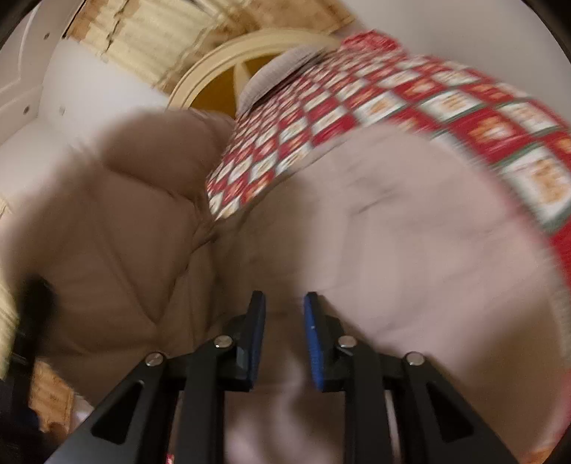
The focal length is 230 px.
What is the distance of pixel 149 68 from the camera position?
3.715 feet

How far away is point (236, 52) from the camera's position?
1.119 m

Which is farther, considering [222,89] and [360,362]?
[222,89]

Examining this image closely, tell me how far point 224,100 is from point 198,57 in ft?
1.351

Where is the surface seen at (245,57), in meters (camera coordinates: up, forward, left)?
(1.165, 1.150, 0.254)

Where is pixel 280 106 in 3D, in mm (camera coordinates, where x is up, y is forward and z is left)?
(489, 779, 17)

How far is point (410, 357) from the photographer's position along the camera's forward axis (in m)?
0.059

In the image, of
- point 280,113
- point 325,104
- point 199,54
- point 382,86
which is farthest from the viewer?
point 199,54

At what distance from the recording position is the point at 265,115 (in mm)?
843

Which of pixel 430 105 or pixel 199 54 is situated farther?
pixel 199 54

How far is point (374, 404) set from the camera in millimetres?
45

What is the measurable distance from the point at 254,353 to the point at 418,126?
297 millimetres

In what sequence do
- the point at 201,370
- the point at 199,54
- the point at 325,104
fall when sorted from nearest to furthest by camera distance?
the point at 201,370 → the point at 325,104 → the point at 199,54

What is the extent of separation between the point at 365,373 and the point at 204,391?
4.8cm

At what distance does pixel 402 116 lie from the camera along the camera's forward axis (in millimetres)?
260

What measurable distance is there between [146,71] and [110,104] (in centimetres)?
49.6

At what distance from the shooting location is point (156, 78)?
47.23 inches

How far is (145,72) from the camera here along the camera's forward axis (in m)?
1.137

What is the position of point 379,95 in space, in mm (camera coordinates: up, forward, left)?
(255, 338, -175)

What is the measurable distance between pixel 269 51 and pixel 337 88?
1.045 m

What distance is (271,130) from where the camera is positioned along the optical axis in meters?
0.614

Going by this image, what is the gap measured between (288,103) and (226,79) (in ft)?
2.941

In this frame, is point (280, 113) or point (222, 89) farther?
point (222, 89)
